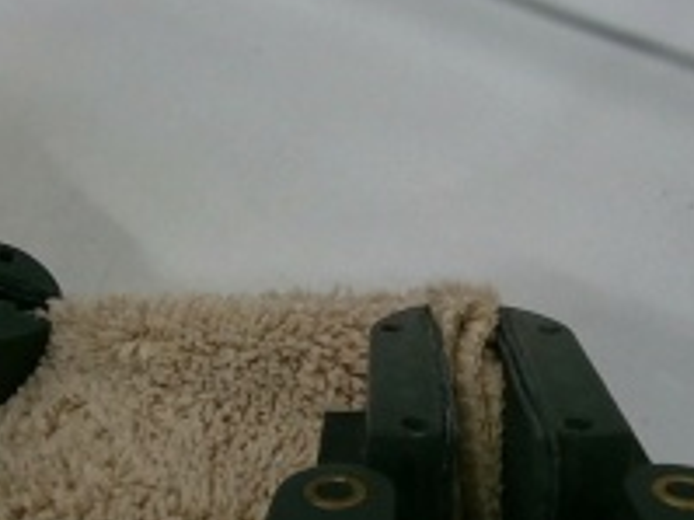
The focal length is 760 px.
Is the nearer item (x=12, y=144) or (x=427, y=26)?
(x=427, y=26)

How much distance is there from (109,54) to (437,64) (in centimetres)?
9.2

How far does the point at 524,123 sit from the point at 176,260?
7.6 centimetres

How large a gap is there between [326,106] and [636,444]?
0.117 m

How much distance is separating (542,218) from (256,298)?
0.054 metres

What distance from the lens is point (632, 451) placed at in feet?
0.228

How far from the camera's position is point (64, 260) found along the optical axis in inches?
6.83

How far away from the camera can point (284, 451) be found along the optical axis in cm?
10.4

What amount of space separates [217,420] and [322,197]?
2.33 inches

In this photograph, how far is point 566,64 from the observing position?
153 mm

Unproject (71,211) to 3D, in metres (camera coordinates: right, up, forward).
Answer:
(-0.063, 0.011, 0.181)

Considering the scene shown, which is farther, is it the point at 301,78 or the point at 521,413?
the point at 301,78

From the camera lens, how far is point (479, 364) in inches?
3.83

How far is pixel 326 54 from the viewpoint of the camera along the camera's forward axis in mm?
178

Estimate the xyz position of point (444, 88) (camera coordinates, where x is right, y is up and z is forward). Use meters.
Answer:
(0.021, 0.036, 0.161)

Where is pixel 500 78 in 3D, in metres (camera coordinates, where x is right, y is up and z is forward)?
(0.032, 0.037, 0.157)

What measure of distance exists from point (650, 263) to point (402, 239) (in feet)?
0.149

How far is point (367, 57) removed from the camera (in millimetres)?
173

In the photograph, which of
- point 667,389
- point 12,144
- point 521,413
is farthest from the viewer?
point 12,144

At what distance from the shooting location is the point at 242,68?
0.186m

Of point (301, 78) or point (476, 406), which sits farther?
point (301, 78)

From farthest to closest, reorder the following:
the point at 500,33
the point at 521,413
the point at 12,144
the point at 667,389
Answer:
the point at 12,144 → the point at 500,33 → the point at 667,389 → the point at 521,413

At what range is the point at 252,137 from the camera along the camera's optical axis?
0.566ft
